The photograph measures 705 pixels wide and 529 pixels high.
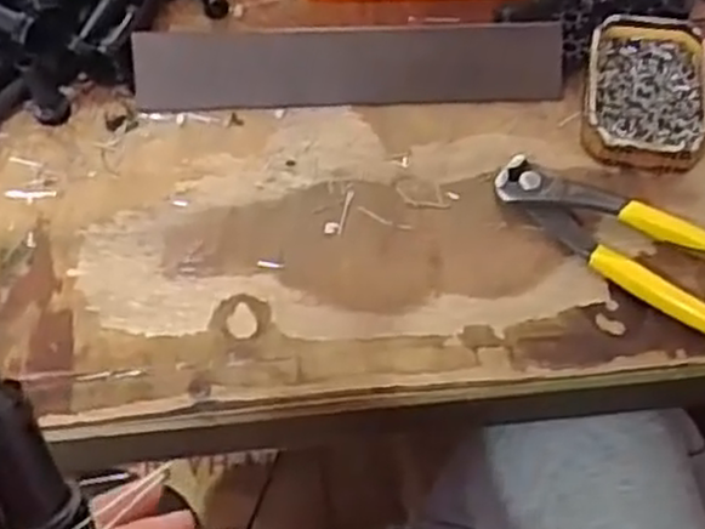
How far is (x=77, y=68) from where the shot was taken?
487mm

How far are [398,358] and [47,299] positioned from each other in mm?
160

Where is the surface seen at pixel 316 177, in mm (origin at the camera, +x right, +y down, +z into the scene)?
(-18, -43, 455)

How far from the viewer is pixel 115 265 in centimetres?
43.3

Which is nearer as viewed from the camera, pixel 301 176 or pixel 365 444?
pixel 301 176

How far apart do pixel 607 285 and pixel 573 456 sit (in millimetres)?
84

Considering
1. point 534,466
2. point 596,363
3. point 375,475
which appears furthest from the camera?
point 375,475

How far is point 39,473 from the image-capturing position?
235 millimetres

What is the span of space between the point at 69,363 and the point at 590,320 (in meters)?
0.229

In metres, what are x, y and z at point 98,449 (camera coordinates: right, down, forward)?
(-0.110, 0.080, 0.406)

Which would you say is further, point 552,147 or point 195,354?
point 552,147

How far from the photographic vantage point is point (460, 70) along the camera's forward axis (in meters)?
0.470

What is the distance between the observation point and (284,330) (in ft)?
1.349

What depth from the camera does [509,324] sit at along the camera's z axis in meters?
0.403

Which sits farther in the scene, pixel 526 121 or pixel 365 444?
pixel 365 444

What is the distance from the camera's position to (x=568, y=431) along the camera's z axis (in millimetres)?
434

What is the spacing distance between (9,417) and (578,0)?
37.7cm

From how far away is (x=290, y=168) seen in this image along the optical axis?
1.504 ft

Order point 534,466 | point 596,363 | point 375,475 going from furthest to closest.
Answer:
1. point 375,475
2. point 534,466
3. point 596,363

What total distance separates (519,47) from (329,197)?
0.126 m

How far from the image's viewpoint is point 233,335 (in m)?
0.410

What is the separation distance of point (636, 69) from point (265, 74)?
0.632ft

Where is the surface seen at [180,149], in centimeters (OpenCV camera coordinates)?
(-8.5, -5.7, 46.8)
